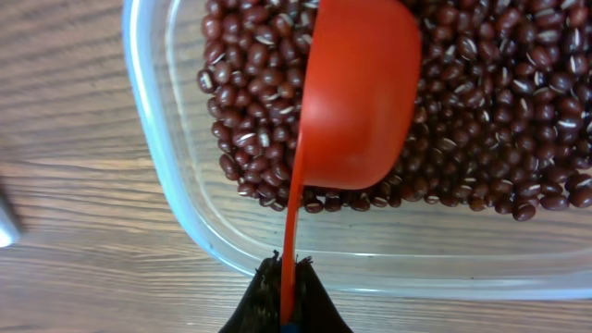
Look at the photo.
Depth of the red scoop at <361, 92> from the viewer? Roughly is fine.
0.09 metres
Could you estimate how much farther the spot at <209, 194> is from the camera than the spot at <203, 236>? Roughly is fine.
0.08 metres
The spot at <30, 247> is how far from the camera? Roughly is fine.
0.23 metres
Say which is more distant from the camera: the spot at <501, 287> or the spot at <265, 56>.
the spot at <501, 287>
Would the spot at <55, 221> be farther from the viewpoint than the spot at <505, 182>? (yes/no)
yes
